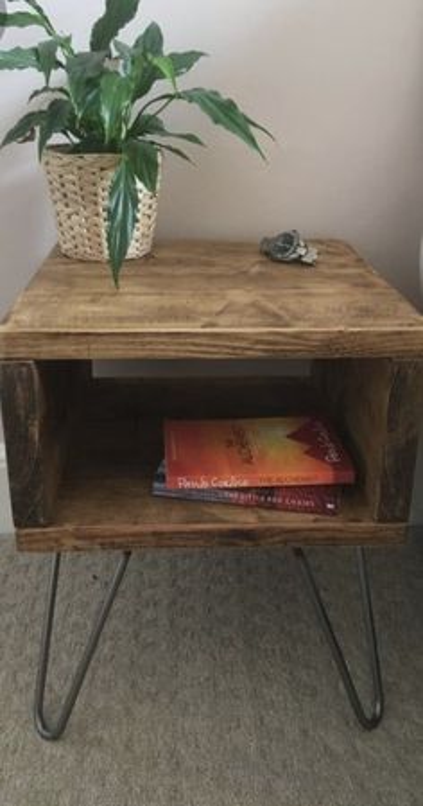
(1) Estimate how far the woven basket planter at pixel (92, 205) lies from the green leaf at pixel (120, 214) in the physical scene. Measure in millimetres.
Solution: 133 mm
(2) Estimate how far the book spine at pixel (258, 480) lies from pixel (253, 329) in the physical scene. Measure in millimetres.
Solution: 175 mm
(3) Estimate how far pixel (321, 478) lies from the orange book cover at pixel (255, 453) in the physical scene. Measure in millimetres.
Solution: 81 mm
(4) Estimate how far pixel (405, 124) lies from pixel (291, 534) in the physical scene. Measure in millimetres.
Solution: 584 mm
